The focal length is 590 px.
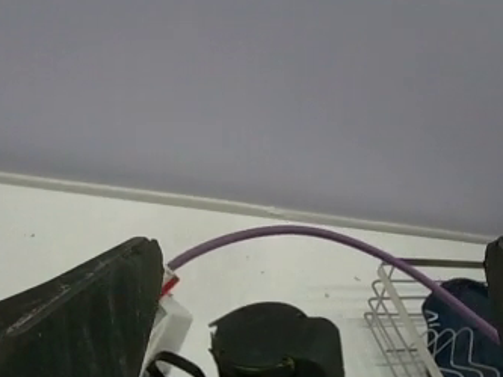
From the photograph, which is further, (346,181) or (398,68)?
(346,181)

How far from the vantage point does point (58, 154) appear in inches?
32.87

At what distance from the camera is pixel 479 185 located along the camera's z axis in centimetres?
102.5

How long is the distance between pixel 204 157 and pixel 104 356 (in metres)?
0.762

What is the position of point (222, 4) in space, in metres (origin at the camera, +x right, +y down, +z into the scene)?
(-0.033, -0.227, 0.736)

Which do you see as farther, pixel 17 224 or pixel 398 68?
pixel 398 68

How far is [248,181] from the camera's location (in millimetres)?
921

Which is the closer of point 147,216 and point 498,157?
point 147,216

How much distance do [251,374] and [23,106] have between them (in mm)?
578

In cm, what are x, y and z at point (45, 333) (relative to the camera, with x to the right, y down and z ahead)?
(-3.2, 2.3, 10.0)

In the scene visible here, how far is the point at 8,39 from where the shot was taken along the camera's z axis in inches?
28.54

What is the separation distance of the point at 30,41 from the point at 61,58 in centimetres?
3.6

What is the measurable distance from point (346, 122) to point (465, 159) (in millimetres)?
246

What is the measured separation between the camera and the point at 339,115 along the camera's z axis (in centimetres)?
87.2

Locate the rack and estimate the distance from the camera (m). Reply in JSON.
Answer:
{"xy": [405, 318], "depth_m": 0.695}

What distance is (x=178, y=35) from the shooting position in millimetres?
754

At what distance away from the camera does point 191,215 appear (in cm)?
87.0

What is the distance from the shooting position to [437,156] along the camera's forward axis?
3.150 feet
